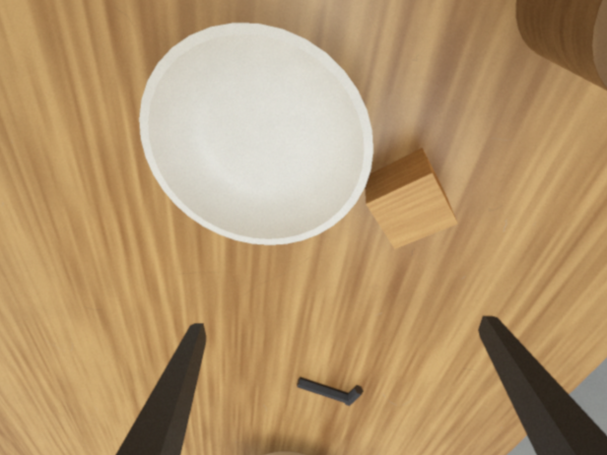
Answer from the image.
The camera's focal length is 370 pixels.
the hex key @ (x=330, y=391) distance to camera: 24.5 centimeters.
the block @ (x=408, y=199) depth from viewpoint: 13.6 centimeters.
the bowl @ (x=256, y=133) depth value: 14.5 centimeters.
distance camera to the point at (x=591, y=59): 8.3 centimeters.
